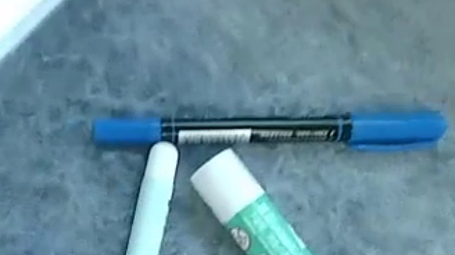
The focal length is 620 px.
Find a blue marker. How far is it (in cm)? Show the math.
Pixel: (265, 129)
Edges: (92, 130), (445, 130)
Size in pixels = 445 - 92 = 353 px
Real size ≈ 14.2 cm
Distance from the camera = focal length × real size / size in pixels = 620 × 14.2 / 353 = 24.9 cm
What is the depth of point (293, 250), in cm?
22.7
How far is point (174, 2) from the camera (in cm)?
25.9
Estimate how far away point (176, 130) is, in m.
0.238
